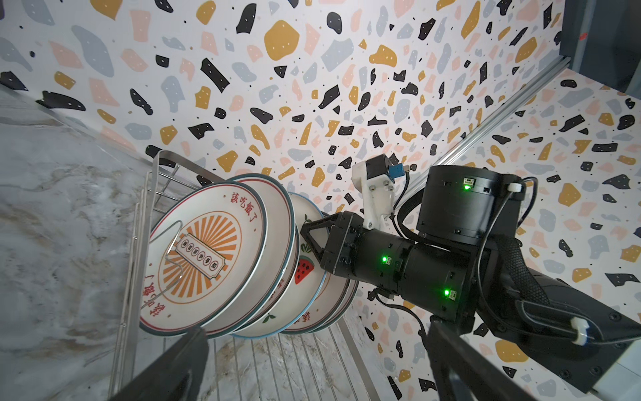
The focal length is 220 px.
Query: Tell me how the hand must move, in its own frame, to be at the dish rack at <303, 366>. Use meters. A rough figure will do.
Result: 0.02 left, 0.33 down, 0.19 forward
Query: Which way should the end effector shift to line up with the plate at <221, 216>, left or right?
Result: left
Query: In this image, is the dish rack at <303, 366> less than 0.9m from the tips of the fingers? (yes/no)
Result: Yes.
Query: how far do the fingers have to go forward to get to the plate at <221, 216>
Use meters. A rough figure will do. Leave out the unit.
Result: 0.20
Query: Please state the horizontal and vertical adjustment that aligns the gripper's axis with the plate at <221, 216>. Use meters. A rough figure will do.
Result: 0.12 left, 0.05 down
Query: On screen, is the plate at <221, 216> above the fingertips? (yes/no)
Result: Yes.
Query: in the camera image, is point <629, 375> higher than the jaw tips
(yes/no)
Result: No.
